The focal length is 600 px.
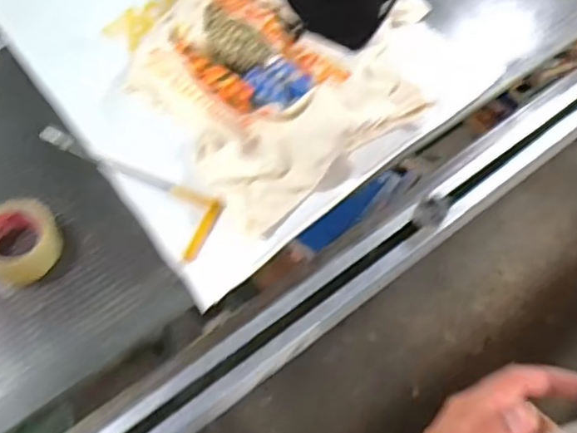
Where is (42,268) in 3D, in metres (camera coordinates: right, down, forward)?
(-0.316, 0.068, 0.745)

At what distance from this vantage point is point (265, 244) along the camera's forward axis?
0.792 m

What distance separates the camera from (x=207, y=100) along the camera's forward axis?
863 mm

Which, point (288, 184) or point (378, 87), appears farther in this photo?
point (378, 87)

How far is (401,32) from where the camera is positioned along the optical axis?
101.5 centimetres

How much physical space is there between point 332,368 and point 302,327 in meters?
0.790

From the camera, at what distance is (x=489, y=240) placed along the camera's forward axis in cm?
173.4

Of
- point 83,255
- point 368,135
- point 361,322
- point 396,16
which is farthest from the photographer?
point 361,322

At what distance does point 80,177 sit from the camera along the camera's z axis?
0.829m

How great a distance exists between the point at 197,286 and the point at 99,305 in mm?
126

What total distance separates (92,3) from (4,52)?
180 millimetres

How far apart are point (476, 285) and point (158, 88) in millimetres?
1061

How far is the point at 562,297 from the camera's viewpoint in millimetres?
1646

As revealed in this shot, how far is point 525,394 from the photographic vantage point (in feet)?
1.408

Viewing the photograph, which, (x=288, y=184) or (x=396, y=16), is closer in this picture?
(x=288, y=184)

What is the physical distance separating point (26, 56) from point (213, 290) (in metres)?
0.528

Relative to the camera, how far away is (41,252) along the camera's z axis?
747mm

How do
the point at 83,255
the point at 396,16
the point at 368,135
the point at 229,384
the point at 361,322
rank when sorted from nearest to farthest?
1. the point at 229,384
2. the point at 83,255
3. the point at 368,135
4. the point at 396,16
5. the point at 361,322

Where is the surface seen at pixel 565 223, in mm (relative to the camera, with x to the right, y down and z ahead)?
(751, 14, 1728)

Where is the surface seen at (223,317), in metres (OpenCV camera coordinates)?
(-0.084, 0.127, 0.762)

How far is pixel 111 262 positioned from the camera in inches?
30.48

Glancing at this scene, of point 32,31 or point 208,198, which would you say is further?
point 32,31

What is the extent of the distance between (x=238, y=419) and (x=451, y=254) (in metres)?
0.748
